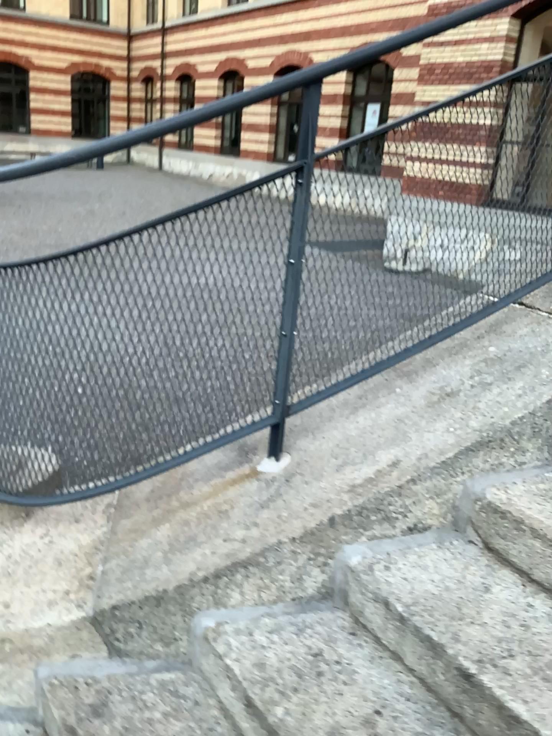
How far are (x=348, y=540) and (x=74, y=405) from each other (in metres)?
0.78

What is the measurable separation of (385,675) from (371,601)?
163 mm

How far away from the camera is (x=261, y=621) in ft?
4.69

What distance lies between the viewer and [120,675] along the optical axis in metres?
1.41

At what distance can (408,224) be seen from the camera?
5.25ft

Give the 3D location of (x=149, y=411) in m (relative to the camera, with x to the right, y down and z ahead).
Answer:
(-0.33, 0.13, 1.62)

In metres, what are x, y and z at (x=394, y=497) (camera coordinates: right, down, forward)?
(0.29, 0.34, 1.50)

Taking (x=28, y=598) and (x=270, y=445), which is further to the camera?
(x=270, y=445)

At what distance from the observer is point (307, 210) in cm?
150

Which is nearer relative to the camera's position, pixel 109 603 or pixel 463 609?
pixel 463 609

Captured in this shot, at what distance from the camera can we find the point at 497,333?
1.88m

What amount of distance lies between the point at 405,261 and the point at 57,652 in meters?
1.28

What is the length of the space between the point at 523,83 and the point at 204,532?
1.39 metres

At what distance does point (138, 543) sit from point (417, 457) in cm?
73

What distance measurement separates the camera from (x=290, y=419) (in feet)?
6.01

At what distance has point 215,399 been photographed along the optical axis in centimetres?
164

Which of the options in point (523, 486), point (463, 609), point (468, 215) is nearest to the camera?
point (463, 609)

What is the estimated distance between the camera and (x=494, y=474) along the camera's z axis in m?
1.58

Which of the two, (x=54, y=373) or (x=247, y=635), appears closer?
(x=247, y=635)

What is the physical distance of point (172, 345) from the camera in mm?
1562

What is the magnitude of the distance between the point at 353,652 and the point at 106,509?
2.60ft

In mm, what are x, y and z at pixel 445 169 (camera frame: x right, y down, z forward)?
(439, -490, 1587)

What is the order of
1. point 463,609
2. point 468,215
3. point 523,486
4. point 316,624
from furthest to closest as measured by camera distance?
1. point 468,215
2. point 523,486
3. point 316,624
4. point 463,609
